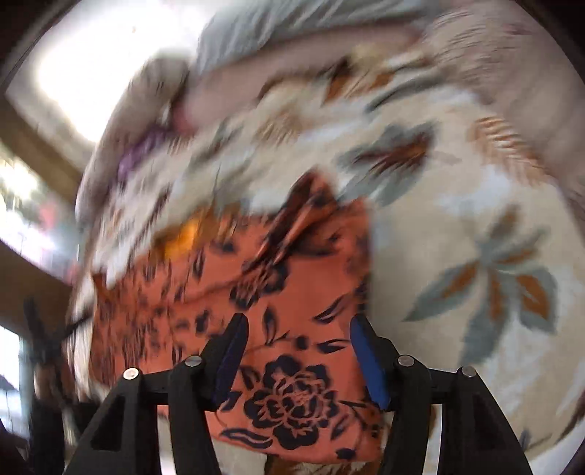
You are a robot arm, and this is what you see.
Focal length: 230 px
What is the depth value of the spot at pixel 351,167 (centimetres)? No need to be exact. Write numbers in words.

twenty-four centimetres

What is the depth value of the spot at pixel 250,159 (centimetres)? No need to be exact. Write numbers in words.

thirty-three centimetres

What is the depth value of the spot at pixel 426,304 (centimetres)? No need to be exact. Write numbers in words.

fifteen centimetres

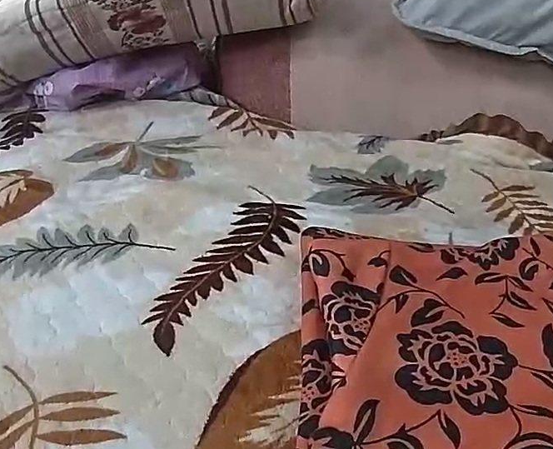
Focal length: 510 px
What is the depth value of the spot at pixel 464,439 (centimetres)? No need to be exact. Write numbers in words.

twenty-three centimetres

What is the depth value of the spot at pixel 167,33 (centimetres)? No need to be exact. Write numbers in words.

fifty-eight centimetres

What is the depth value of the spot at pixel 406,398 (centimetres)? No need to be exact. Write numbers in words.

twenty-five centimetres

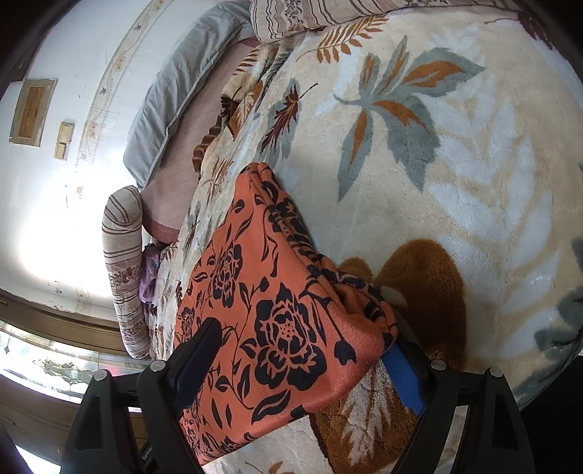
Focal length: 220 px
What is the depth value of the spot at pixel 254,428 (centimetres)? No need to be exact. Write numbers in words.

thirteen centimetres

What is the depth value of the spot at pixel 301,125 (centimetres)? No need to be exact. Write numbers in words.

twenty-three centimetres

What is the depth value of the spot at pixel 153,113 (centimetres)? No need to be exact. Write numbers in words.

forty centimetres

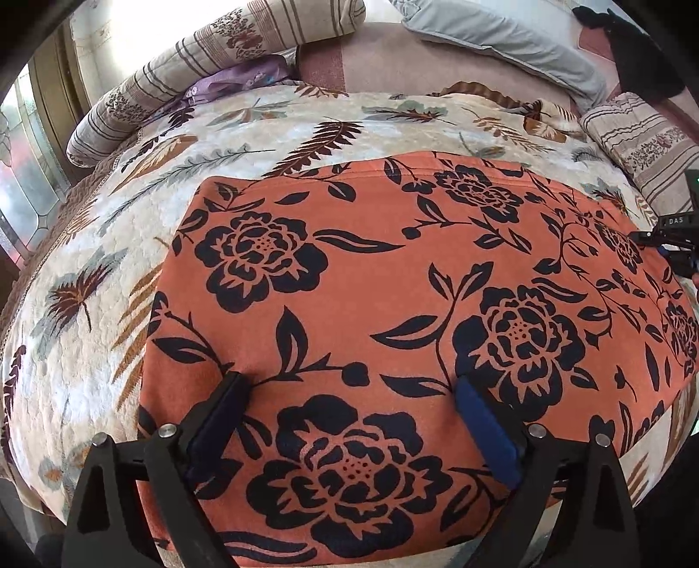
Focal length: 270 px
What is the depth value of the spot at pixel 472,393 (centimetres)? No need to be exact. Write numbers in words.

nine centimetres

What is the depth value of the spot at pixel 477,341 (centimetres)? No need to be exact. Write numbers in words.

eleven centimetres

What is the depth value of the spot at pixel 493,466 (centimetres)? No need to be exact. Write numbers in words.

seven centimetres

